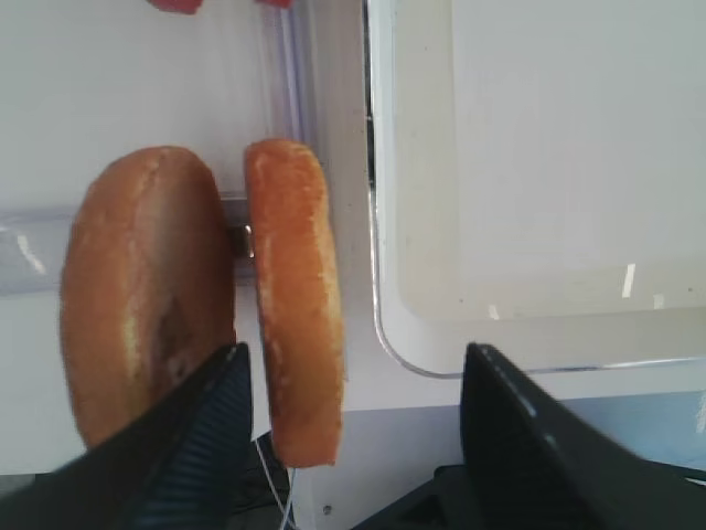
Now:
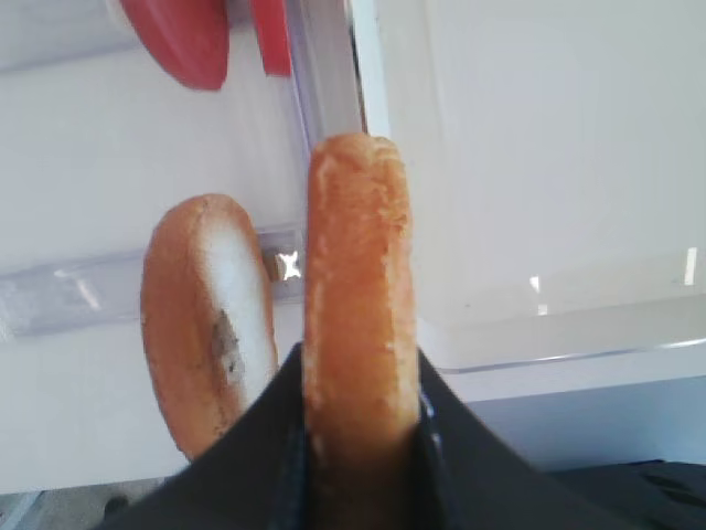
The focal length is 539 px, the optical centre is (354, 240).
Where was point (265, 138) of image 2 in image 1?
[240, 82]
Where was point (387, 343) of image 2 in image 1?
moved
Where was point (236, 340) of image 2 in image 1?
[190, 336]
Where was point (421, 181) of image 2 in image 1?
[423, 154]
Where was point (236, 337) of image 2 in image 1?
[190, 332]
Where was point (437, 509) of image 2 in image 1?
on the gripper
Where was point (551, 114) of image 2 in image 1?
[583, 88]
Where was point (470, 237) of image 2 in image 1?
[471, 224]
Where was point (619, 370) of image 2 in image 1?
[611, 380]
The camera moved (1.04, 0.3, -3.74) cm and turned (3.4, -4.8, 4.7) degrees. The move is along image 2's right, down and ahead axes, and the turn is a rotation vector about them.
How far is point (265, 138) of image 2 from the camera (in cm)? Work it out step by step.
Match in image 1: (240, 82)
Lens distortion: small
With the camera's turn undone = (240, 82) rotated by (-3.4, 4.8, -4.7) degrees = (277, 126)
Parallax in x = 277 - 265 = 12 px
Pixels from centre = 277 - 354 = -77 px
Depth = (focal length * move right - pixels from centre * move ahead) / parallax = (539 * 1.04 - (-77) * (-3.74)) / 12 = (560.56 - 287.98) / 12 = 272.58 / 12 = 22.7 cm
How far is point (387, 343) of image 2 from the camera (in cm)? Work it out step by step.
Match in image 1: it moved, so can't triangulate
Estimated depth ~ 7.9 cm
